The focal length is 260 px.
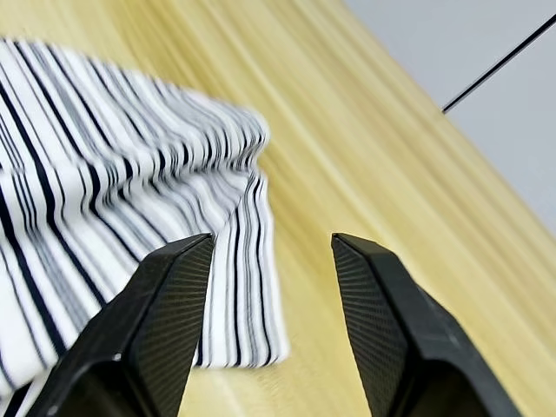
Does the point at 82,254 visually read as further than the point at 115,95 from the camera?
No

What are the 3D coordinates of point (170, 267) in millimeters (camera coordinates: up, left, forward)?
(-12, 28, 69)

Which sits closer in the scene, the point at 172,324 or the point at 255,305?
the point at 172,324

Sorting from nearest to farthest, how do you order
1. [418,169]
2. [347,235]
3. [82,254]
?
[347,235], [82,254], [418,169]

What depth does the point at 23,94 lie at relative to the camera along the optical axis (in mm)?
153

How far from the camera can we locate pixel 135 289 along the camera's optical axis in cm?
6.3

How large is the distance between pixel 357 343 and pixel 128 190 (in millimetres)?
143

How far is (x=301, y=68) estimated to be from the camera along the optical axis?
1.222ft

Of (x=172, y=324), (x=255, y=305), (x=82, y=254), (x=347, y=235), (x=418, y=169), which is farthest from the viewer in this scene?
(x=418, y=169)

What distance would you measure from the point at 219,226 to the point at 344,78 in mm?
380

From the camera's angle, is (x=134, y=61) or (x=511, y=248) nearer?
(x=134, y=61)

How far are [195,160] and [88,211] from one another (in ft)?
0.257

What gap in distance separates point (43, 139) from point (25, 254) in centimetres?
6.8

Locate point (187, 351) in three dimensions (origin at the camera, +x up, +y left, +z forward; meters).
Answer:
(-0.038, 0.027, 0.078)

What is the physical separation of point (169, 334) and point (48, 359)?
0.272 ft

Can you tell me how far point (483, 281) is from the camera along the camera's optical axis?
0.320 metres

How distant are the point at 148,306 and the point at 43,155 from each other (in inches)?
5.28

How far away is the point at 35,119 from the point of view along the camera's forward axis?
147mm

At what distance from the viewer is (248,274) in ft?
0.560

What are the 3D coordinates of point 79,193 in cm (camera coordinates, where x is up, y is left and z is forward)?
(1.5, 10.3, 13.6)

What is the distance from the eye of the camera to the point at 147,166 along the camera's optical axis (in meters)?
0.167

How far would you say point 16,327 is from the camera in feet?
0.342

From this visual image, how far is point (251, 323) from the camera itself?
0.157 meters
